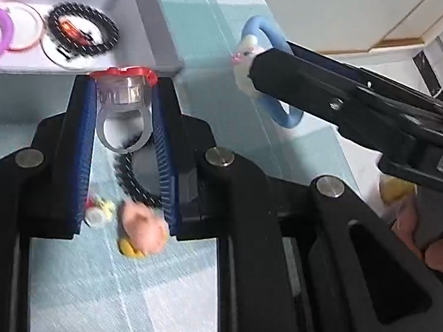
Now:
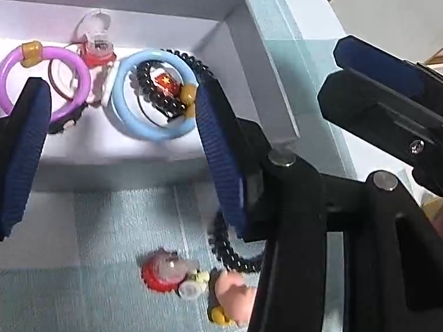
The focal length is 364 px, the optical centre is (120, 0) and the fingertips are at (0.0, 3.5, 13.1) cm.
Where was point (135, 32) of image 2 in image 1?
out of view
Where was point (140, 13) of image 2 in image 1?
out of view
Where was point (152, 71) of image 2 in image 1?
[59, 18]
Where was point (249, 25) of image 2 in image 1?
out of view
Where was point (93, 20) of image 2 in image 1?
out of view
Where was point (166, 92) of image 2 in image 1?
[69, 36]
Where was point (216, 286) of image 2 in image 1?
[122, 216]
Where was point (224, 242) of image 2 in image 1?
[128, 174]
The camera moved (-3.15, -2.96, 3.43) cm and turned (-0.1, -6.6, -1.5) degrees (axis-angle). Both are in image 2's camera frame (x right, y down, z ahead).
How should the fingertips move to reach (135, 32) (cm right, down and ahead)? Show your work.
Same point in image 1: out of view, so can't triangulate
Estimated depth ≈ 22.6 cm
Right of the camera = (x − centre x) × depth ÷ focal length = (135 − 120) × 22.6 ÷ 364 = 0.9 cm
Down from the camera = (y − centre y) × depth ÷ focal length = (32 − 0) × 22.6 ÷ 364 = 2.0 cm
From the fingertips = (right, down, depth) − fingertips = (0.9, 2.0, 22.6) − (0.0, 3.5, 13.1) = (0.9, -1.5, 9.5) cm
Would closing now pinch that exact spot? no
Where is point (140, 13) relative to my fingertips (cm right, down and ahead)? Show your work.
Same point in image 1: out of view, so can't triangulate
Estimated depth ≈ 21.5 cm
Right of the camera = (x − centre x) × depth ÷ focal length = (140 − 120) × 21.5 ÷ 364 = 1.2 cm
Down from the camera = (y − centre y) × depth ÷ focal length = (13 − 0) × 21.5 ÷ 364 = 0.8 cm
From the fingertips = (right, down, depth) − fingertips = (1.2, 0.8, 21.5) − (0.0, 3.5, 13.1) = (1.2, -2.7, 8.4) cm
Would closing now pinch that exact spot? no
